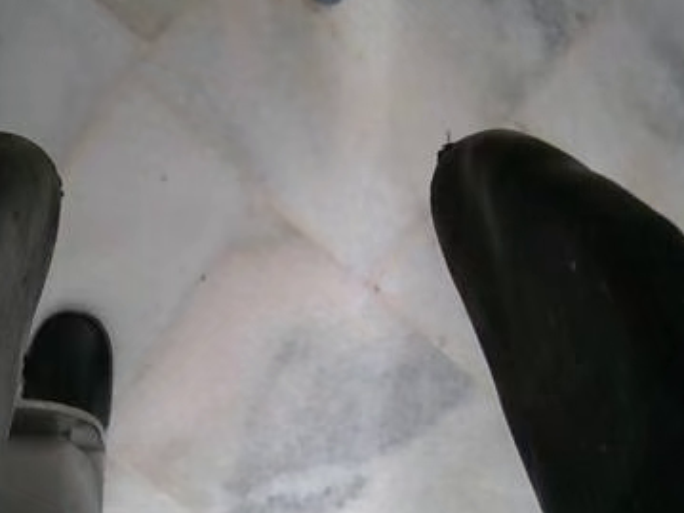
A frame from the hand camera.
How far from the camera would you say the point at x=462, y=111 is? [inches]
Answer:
27.5 inches.
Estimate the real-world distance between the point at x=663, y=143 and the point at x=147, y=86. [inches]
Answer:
18.7 inches.
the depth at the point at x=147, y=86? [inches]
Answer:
24.6 inches.
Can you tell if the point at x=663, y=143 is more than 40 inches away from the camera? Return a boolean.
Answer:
False
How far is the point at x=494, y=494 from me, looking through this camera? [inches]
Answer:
28.1 inches.
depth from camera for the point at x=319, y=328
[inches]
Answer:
26.4 inches.
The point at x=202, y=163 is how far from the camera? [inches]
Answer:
25.2 inches.
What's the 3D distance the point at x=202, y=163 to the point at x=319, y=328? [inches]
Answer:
6.8 inches.
